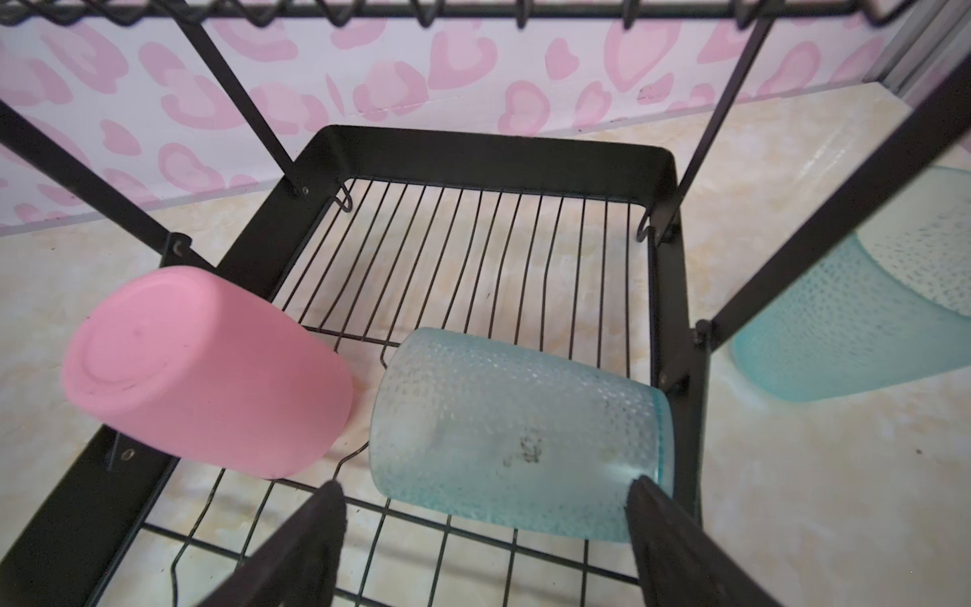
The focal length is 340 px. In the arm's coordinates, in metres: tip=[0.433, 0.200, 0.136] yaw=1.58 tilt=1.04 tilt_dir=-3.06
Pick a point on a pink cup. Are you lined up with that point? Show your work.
Pink cup: at (210, 373)
Where the gripper would land, going straight down: (494, 511)
Error right in the image ≈ -0.104 m
Error up in the image ≈ 0.042 m
Image right, in the arm's axes = (cos(yaw), sin(yaw)) = (cos(1.58), sin(1.58)) = (-0.009, 1.000)
Image up, in the arm's axes = (-sin(yaw), cos(yaw)) = (-1.000, -0.009)
Move = error right × image right + error up × image up = -0.104 × (-0.009, 1.000) + 0.042 × (-1.000, -0.009) = (-0.041, -0.104) m
Goal = tip + move = (0.433, 0.200) + (-0.041, -0.104) = (0.392, 0.096) m
Length of the move = √((-0.041)² + (-0.104)²) = 0.112 m
Lined up (within 0.02 m)? 0.112 ≥ 0.02, so no
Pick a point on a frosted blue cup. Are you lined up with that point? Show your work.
Frosted blue cup: at (515, 430)
Where the gripper would land, going straight down: (494, 511)
Error right in the image ≈ 0.010 m
Error up in the image ≈ 0.024 m
Image right, in the arm's axes = (cos(yaw), sin(yaw)) = (cos(1.58), sin(1.58)) = (-0.009, 1.000)
Image up, in the arm's axes = (-sin(yaw), cos(yaw)) = (-1.000, -0.009)
Move = error right × image right + error up × image up = 0.010 × (-0.009, 1.000) + 0.024 × (-1.000, -0.009) = (-0.024, 0.010) m
Goal = tip + move = (0.433, 0.200) + (-0.024, 0.010) = (0.409, 0.210) m
Length of the move = √((-0.024)² + 0.010²) = 0.026 m
Lined up (within 0.02 m)? 0.026 ≥ 0.02, so no
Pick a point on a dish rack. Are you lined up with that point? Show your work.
Dish rack: at (473, 152)
Where the gripper would land, going straight down: (494, 511)
Error right in the image ≈ -0.012 m
Error up in the image ≈ 0.238 m
Image right, in the arm's axes = (cos(yaw), sin(yaw)) = (cos(1.58), sin(1.58)) = (-0.009, 1.000)
Image up, in the arm's axes = (-sin(yaw), cos(yaw)) = (-1.000, -0.009)
Move = error right × image right + error up × image up = -0.012 × (-0.009, 1.000) + 0.238 × (-1.000, -0.009) = (-0.238, -0.014) m
Goal = tip + move = (0.433, 0.200) + (-0.238, -0.014) = (0.195, 0.186) m
Length of the move = √((-0.238)² + (-0.014)²) = 0.238 m
Lined up (within 0.02 m)? 0.238 ≥ 0.02, so no
